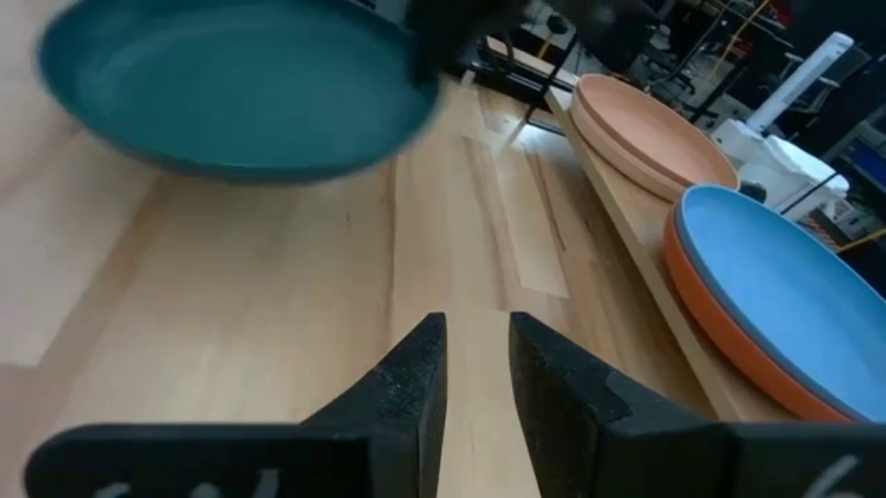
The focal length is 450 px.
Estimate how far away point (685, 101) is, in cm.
382.5
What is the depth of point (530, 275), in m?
0.330
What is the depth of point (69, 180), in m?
0.225
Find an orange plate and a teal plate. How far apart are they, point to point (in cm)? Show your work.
Orange plate: at (659, 137), depth ≈ 45.3 cm
Teal plate: at (251, 90), depth ≈ 25.0 cm
Gap across the image ≈ 32.9 cm
Depth gap = 45.3 − 25.0 = 20.3 cm
Straight-line distance = √(gap across the image² + depth gap²) = √(32.9² + 20.3²) = 38.7 cm
